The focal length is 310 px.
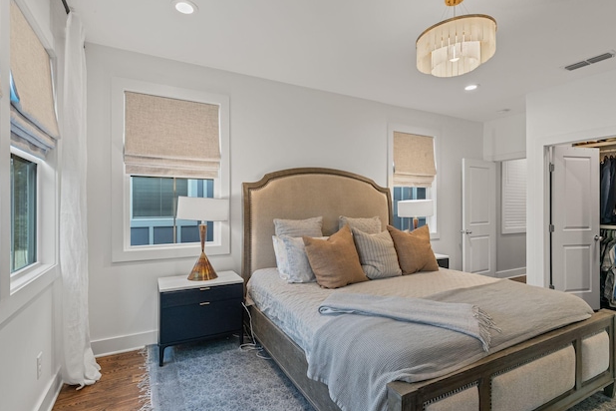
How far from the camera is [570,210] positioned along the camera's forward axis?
3.96m

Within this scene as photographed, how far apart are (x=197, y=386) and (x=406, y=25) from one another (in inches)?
123

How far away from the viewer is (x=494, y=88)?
3.75 metres

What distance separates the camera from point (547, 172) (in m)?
3.88

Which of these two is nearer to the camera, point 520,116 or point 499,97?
point 499,97

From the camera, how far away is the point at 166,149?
295cm

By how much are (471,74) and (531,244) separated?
2272mm

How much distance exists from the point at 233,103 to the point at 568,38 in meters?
3.06

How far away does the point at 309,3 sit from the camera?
2.17 metres

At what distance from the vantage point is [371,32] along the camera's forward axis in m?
2.54

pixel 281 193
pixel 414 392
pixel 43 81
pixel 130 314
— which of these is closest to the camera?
pixel 414 392

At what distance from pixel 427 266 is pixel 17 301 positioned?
10.1ft

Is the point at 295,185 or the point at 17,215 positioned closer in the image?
the point at 17,215

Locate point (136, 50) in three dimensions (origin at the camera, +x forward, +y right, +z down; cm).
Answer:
(282, -157, -142)

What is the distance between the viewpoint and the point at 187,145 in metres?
3.05

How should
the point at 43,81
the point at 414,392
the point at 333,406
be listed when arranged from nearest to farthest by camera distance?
the point at 414,392, the point at 333,406, the point at 43,81

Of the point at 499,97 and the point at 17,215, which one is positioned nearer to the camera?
the point at 17,215

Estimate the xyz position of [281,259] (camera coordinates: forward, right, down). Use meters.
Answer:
(2.90, -0.25, 0.50)

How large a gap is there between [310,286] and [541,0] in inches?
104

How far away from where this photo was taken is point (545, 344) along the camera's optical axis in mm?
1730

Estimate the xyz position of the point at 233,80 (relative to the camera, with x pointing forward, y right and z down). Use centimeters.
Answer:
(329, -79, -132)

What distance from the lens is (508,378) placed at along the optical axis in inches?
61.3

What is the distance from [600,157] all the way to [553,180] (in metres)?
1.34
